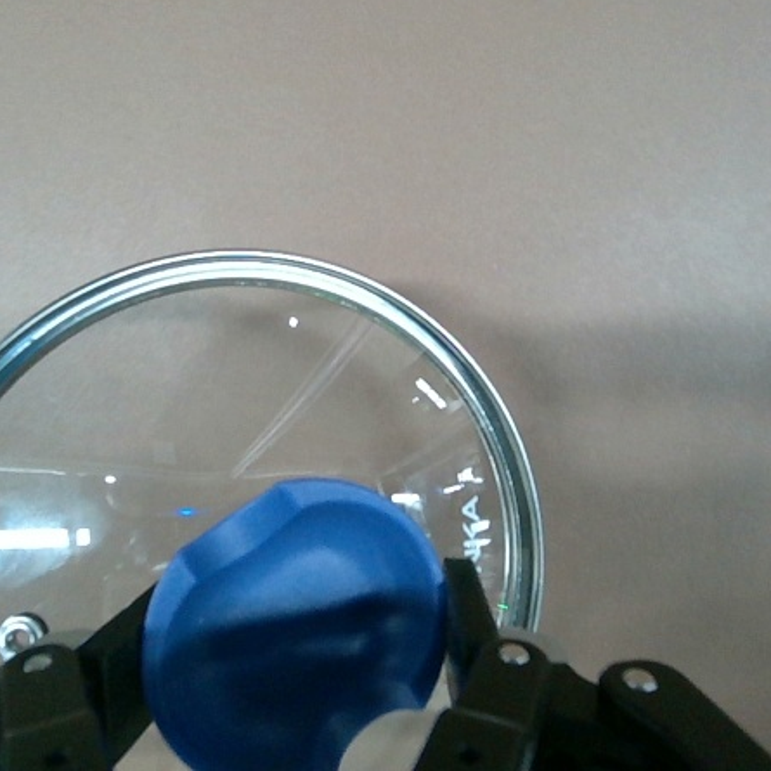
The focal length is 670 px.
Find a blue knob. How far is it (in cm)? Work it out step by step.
Pixel: (297, 622)
Opposite edges: (146, 624), (444, 624)
Span in pixels = 444 - 146 = 298 px
Physical span ≈ 5.6 cm
Distance = focal length · physical span / span in pixels = 670 · 5.6 / 298 = 12.6 cm
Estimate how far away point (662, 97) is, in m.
0.252
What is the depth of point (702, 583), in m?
0.259
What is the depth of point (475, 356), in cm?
25.5
